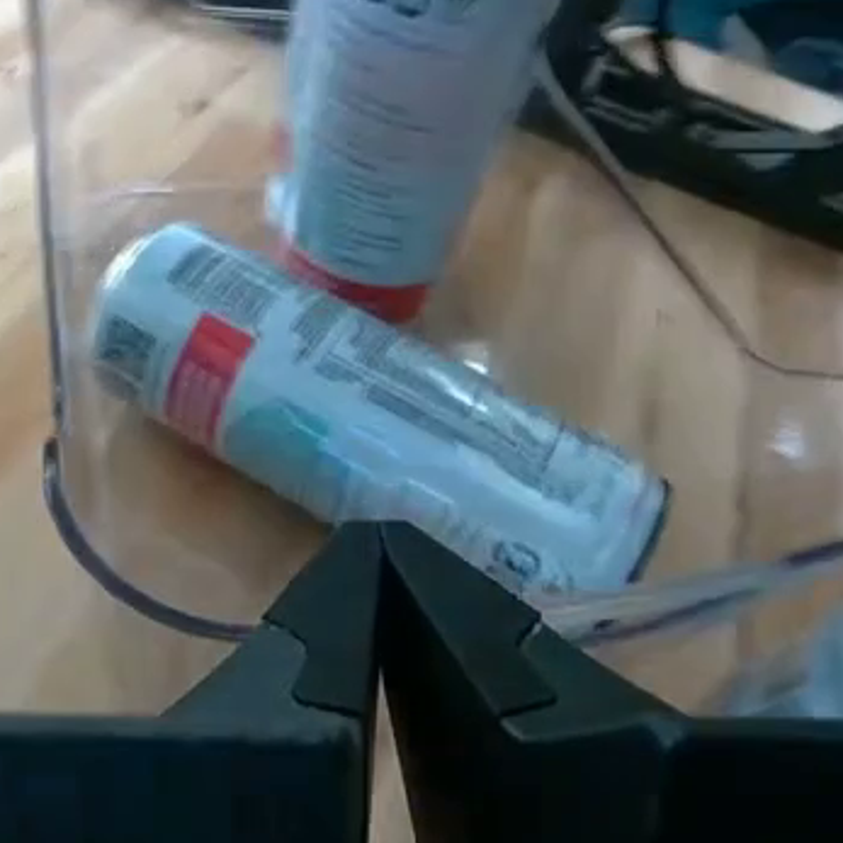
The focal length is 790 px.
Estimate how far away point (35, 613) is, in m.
0.204
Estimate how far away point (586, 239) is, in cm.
34.1
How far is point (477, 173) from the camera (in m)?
0.218
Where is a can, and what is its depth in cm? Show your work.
Pixel: (365, 426)
Opposite edges: (103, 289), (636, 570)
Size in pixels = sqrt((636 - 103)**2 + (570 - 289)**2) = 603 px
Physical size ~ 15.1 cm
Depth = focal length * physical size / size in pixels = 790 * 15.1 / 603 = 19.8 cm
